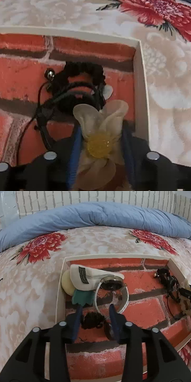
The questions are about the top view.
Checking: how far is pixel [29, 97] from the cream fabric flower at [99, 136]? 10.0 centimeters
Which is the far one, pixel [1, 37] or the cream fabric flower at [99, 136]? Pixel [1, 37]
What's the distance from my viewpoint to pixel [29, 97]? 16.9 centimeters
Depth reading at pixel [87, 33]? 19.4 centimeters
